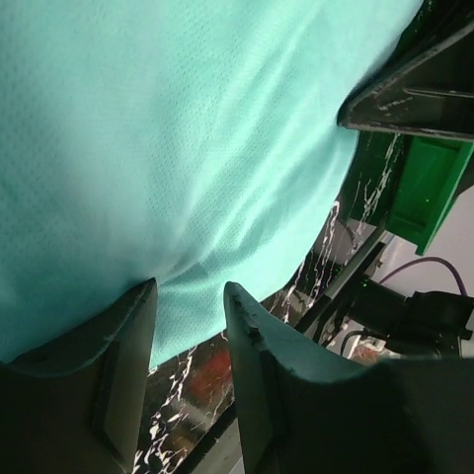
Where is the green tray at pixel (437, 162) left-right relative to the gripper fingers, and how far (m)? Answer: right: 0.273 metres
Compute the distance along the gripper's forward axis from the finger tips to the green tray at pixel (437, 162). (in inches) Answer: 10.2 inches
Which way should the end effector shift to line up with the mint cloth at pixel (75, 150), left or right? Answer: left
